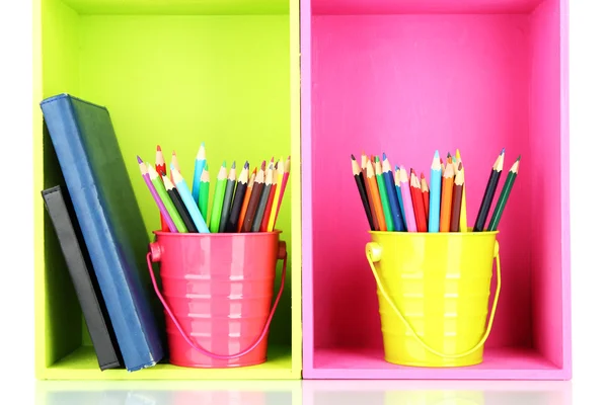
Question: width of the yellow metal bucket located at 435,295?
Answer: approx. 4.1 inches

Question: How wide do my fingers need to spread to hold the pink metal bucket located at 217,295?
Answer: approx. 3.8 inches

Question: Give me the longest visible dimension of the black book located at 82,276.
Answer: approx. 5.7 inches

